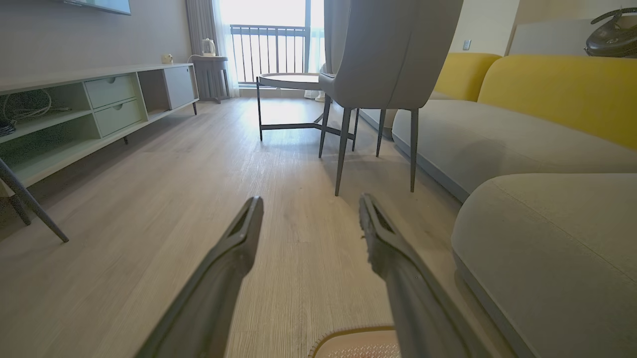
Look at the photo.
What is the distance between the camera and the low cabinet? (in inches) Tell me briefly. The depth is 50.7 inches.
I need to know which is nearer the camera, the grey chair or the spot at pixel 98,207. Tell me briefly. The grey chair is in front.
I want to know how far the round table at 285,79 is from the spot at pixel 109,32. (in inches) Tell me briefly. It comes to 59.3 inches.
